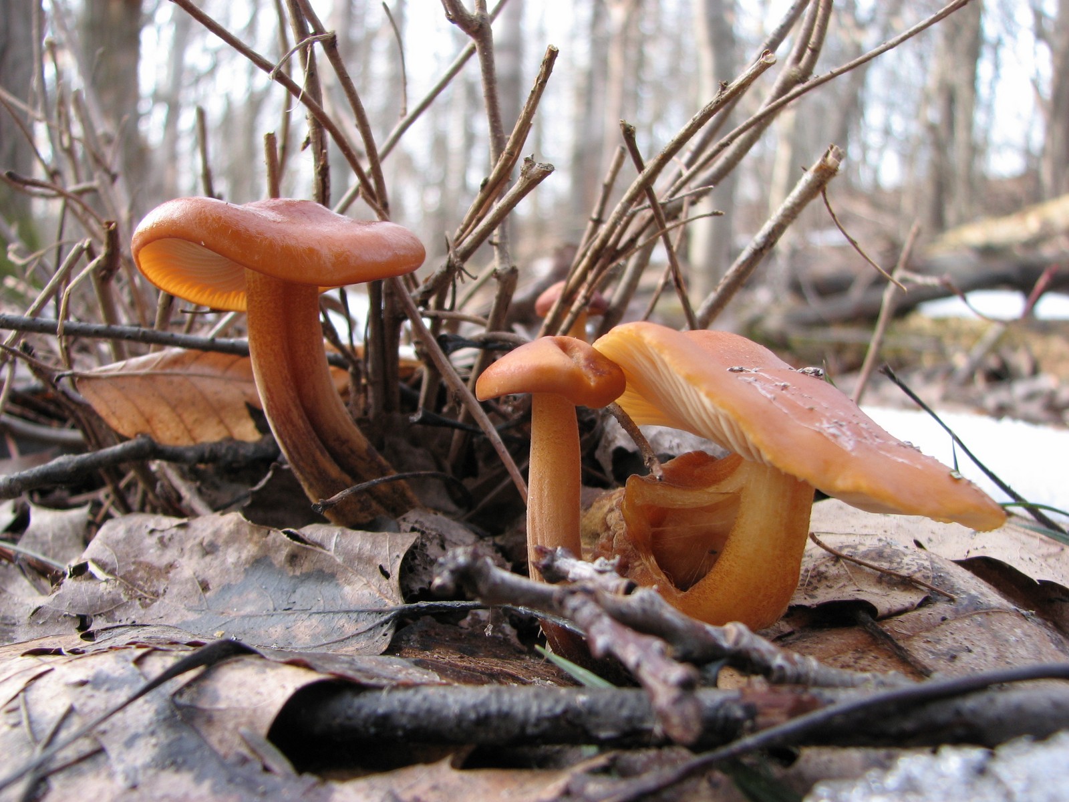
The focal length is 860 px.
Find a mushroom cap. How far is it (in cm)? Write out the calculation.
Location: (786, 422)
Edges: (600, 339), (1001, 522)
Span in the image = √((1001 − 600)² + (522 − 339)²) = 441 px
Physical span ≈ 4.4 cm
Distance from the camera = focal length × physical span ÷ span in the image = 860 × 4.4 ÷ 441 = 8.6 cm
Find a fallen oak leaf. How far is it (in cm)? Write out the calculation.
Location: (179, 395)
Edges: (78, 389), (341, 391)
Span in the image = √((341 − 78)² + (391 − 389)²) = 263 px
Physical span ≈ 4.1 cm
Distance from the camera = focal length × physical span ÷ span in the image = 860 × 4.1 ÷ 263 = 13.4 cm
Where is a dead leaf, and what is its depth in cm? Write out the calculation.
Location: (238, 581)
Edges: (69, 577), (399, 591)
Span in the image = √((399 − 69)² + (591 − 577)²) = 330 px
Physical span ≈ 4.1 cm
Distance from the camera = focal length × physical span ÷ span in the image = 860 × 4.1 ÷ 330 = 10.7 cm
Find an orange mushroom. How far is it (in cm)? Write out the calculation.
Location: (757, 474)
Edges: (619, 404), (997, 525)
Span in the image = √((997 − 619)² + (525 − 404)²) = 397 px
Physical span ≈ 4.5 cm
Distance from the camera = focal length × physical span ÷ span in the image = 860 × 4.5 ÷ 397 = 9.7 cm
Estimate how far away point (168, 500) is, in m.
0.136
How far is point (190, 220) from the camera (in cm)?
9.4
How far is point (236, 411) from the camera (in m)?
0.136
